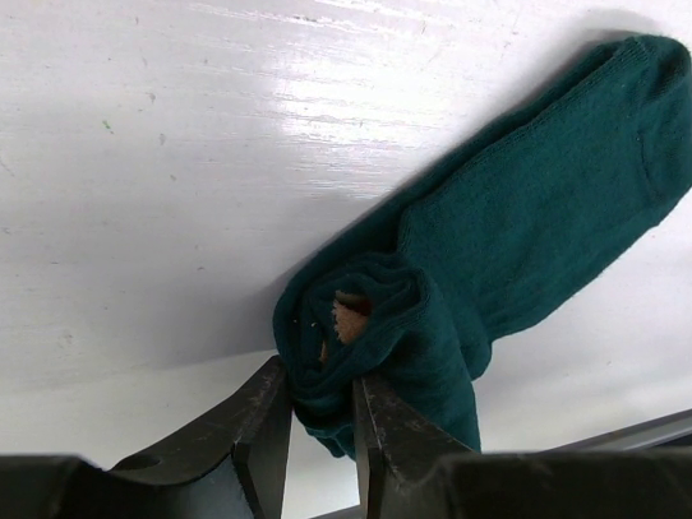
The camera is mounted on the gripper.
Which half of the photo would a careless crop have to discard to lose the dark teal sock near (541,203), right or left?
right

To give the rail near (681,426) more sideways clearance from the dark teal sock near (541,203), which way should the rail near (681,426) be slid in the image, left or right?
right

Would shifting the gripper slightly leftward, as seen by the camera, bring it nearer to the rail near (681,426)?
no

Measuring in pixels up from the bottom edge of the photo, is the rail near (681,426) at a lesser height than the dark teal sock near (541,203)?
yes

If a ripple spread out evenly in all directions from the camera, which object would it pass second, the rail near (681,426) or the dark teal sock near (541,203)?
the rail

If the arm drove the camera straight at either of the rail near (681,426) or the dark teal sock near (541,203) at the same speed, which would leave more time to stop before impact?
the rail

